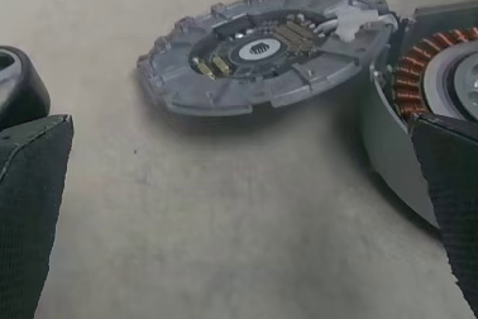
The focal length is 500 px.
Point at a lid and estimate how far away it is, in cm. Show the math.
Pixel: (285, 46)
Opposite edges: (149, 94), (385, 4)
Apparent span = sqrt((385 - 149)**2 + (94 - 4)**2) = 253 px
True span ~ 8.6 cm
Depth = focal length * true span / apparent span = 500 * 8.6 / 253 = 17.0 cm
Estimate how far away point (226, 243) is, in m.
0.14
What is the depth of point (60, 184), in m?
0.10
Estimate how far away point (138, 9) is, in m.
0.23
